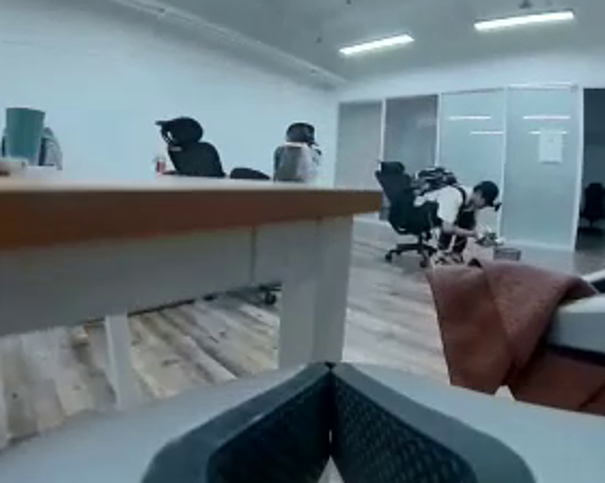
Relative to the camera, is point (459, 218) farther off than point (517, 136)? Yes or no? No.
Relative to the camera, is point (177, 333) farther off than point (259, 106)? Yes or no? No.
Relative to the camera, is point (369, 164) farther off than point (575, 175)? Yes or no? Yes.
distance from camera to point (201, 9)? 3.64 meters.
